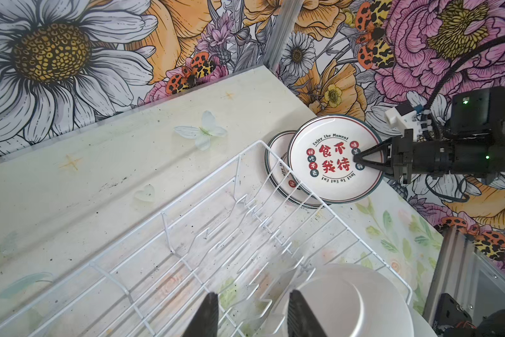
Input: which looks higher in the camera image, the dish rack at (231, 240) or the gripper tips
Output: the dish rack at (231, 240)
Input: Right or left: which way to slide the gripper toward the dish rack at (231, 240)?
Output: left
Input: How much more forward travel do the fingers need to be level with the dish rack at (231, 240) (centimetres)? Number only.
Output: 24.7
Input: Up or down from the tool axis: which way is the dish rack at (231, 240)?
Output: down
